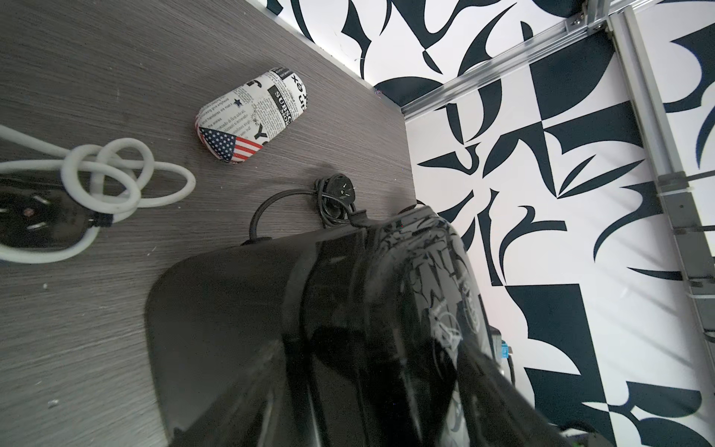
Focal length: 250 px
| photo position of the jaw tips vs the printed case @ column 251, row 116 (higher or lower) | Lower. |
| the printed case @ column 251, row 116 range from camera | 28 centimetres. |
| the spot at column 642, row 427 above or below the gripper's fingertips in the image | Below. |
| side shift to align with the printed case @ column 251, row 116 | Left 12 centimetres. |
